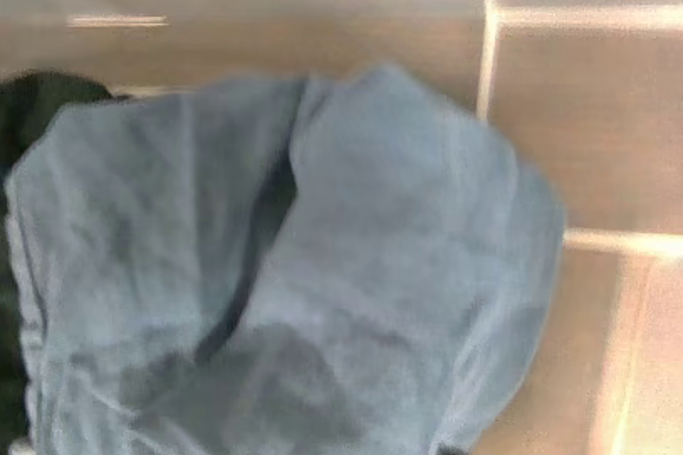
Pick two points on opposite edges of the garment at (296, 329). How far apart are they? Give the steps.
True size: about 16.5 cm
Edge pixels: (26, 359), (547, 303)
Size in pixels = sqrt((547 - 26)^2 + (359 - 303)^2) = 524 px
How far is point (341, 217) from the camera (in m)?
0.14
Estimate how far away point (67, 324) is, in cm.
16.8
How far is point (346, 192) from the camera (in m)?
0.14
